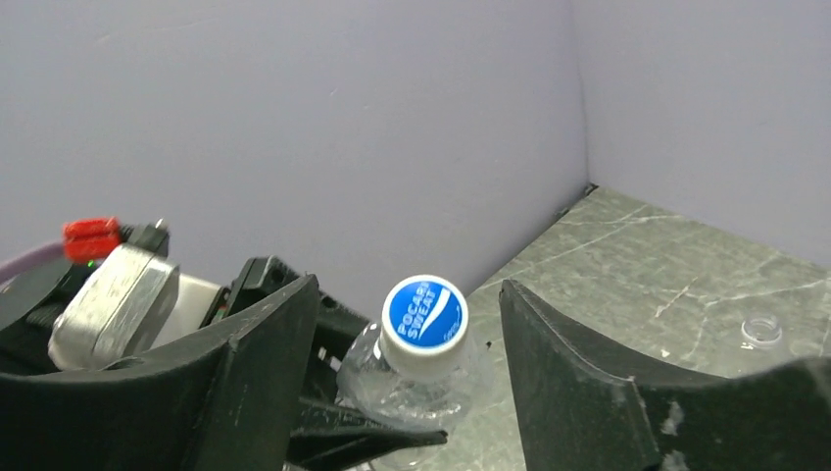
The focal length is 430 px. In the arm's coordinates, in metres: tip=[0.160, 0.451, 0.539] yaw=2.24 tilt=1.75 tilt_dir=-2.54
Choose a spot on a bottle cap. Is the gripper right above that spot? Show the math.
Bottle cap: pixel (425, 304)
Going straight down, the gripper lands at: (408, 289)
Offset right in the picture ≈ 0.006 m
Offset up in the picture ≈ -0.006 m
Picture right, in the arm's axes = (cos(yaw), sin(yaw)) = (cos(2.24), sin(2.24)) = (-0.620, 0.784)
Picture up, in the arm's axes = (-sin(yaw), cos(yaw)) = (-0.784, -0.620)
Move = offset right * picture right + offset up * picture up = 0.006 * (-0.620, 0.784) + (-0.006) * (-0.784, -0.620) = (0.001, 0.008) m
Goal = tip + move = (0.160, 0.451) + (0.001, 0.008) = (0.161, 0.459) m
Distance to move = sqrt(0.001^2 + 0.008^2) = 0.008 m
Lined up (within 0.02 m)? 0.008 < 0.02, so yes
